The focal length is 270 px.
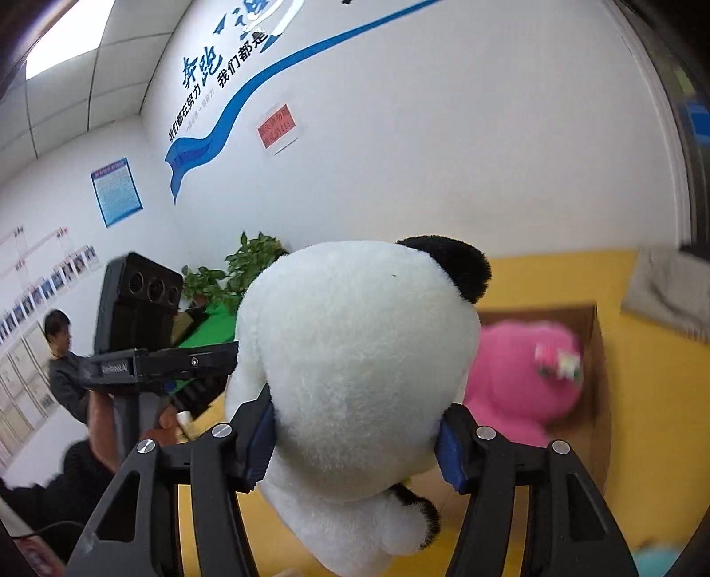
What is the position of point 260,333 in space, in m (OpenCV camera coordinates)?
(-0.035, 0.011, 0.102)

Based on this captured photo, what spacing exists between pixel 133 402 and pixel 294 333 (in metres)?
0.154

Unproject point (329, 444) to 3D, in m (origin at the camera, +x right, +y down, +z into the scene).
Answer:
(-0.008, 0.051, 0.091)

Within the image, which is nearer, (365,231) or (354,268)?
(354,268)

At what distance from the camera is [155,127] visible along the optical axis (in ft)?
4.734

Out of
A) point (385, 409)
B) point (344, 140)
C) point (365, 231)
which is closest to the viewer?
point (385, 409)

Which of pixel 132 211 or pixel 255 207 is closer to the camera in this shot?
pixel 255 207

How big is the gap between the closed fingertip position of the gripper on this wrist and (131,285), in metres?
0.171

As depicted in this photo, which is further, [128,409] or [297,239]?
[297,239]

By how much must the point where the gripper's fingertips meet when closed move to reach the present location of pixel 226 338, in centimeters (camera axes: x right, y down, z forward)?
(-53.3, 10.4, 94.7)

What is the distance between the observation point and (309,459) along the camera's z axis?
9.5 cm

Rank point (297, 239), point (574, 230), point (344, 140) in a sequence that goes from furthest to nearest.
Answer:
point (297, 239) > point (344, 140) > point (574, 230)

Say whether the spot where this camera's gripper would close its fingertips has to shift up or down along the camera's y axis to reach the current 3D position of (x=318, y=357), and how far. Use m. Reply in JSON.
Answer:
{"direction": "up", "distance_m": 0.019}

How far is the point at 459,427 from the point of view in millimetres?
84

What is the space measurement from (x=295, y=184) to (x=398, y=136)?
50.9 centimetres

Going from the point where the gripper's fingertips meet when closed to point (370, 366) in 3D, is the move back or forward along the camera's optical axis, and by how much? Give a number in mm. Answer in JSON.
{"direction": "back", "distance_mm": 41}

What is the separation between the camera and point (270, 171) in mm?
1100

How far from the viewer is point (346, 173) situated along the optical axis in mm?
907

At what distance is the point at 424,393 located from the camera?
0.303 ft

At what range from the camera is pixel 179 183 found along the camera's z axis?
5.364ft

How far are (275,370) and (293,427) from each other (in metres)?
0.022

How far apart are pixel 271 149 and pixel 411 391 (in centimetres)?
123.8

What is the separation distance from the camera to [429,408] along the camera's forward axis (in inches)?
3.70

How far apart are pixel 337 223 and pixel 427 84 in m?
0.633

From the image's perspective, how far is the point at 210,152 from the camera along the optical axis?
1264mm

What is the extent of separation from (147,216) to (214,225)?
85.0 cm

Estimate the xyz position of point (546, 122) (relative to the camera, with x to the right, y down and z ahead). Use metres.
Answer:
(0.511, -0.480, 0.455)
